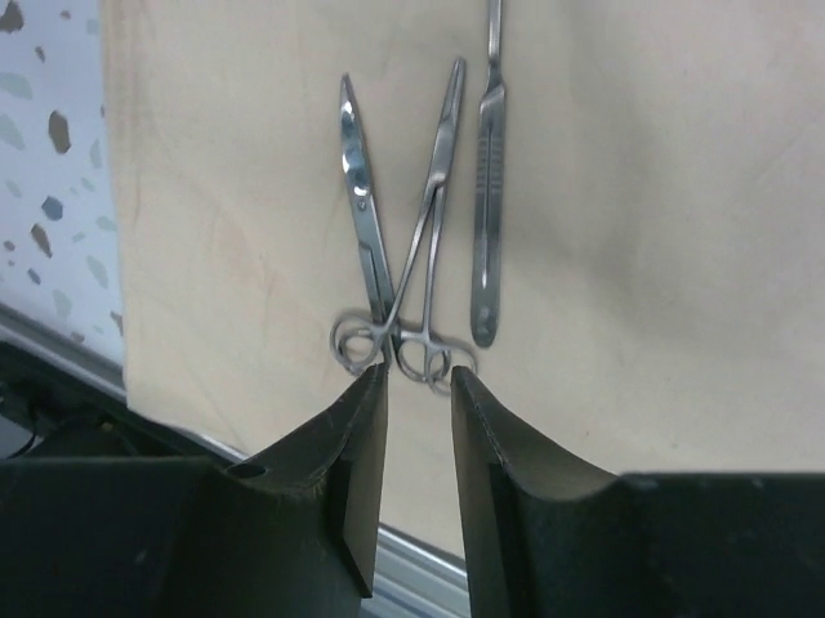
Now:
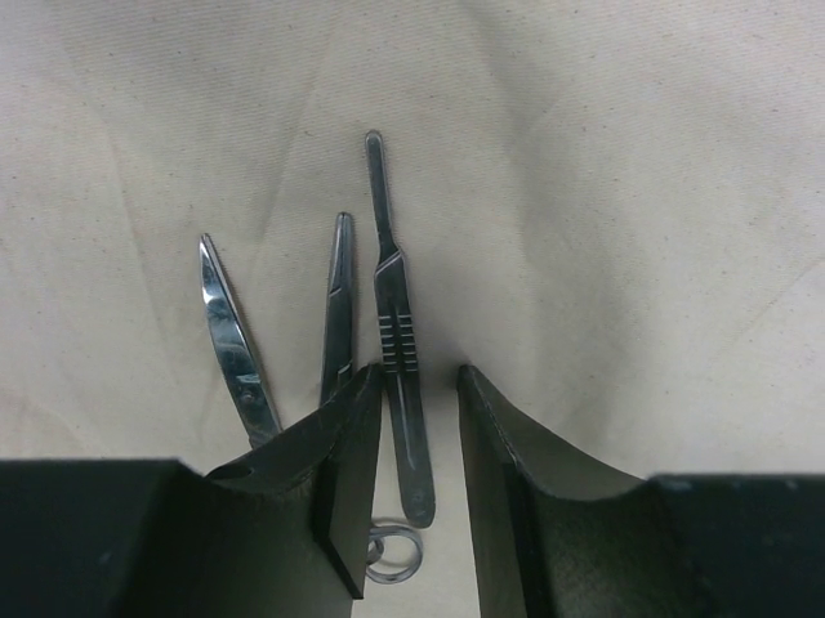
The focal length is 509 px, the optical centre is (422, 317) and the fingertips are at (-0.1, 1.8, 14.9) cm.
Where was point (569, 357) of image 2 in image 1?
[613, 186]
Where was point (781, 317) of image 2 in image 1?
[799, 159]
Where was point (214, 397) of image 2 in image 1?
[339, 205]
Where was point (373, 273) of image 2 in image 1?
[478, 105]
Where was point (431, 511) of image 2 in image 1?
[492, 332]
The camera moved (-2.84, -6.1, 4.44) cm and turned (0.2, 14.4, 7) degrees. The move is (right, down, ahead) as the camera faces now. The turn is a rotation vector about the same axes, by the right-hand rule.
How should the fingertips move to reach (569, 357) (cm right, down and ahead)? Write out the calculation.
In image 1: (613, 186)
Lens distortion: small
With the camera's turn undone = (613, 186) rotated by (-0.2, -14.4, -7) degrees = (461, 182)
Parallax in y = 182 - 357 = -175 px
Pixels from centre = 182 - 317 = -135 px
Depth = (focal length * move down - pixels from centre * move ahead) / parallax = (509 * (-6.1) - (-135) * 4.44) / (-175) = (-3104.9 - (-599.4)) / (-175) = -2505.5 / (-175) = 14.3 cm
Right of the camera = (x - centre x) * depth / focal length = (569 - 422) * 14.3 / 509 = 4.1 cm
Down from the camera = (y - centre y) * depth / focal length = (357 - 317) * 14.3 / 509 = 1.1 cm
From the fingertips = (right, down, depth) - fingertips = (4.1, 1.1, 14.3) - (-0.1, 1.8, 14.9) = (4.2, -0.7, -0.6) cm
Would closing now pinch that exact spot? maybe
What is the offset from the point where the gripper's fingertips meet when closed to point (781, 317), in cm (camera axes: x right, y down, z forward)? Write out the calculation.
In image 1: (799, 159)
Lens distortion: small
With the camera's turn undone = (799, 159) rotated by (-0.2, -14.4, -7) degrees = (611, 149)
Parallax in x = 611 - 781 = -170 px
Pixels from centre = 611 - 422 = 189 px
Depth = (focal length * move right - pixels from centre * move ahead) / parallax = (509 * (-2.84) - 189 * 4.44) / (-170) = (-1445.56 - 839.16) / (-170) = -2284.72 / (-170) = 13.4 cm
Right of the camera: about 9.6 cm
Down from the camera: about 0.0 cm
From the fingertips = (right, down, depth) - fingertips = (9.6, 0.0, 13.4) - (-0.1, 1.8, 14.9) = (9.7, -1.8, -1.5) cm
Would closing now pinch that exact spot? no
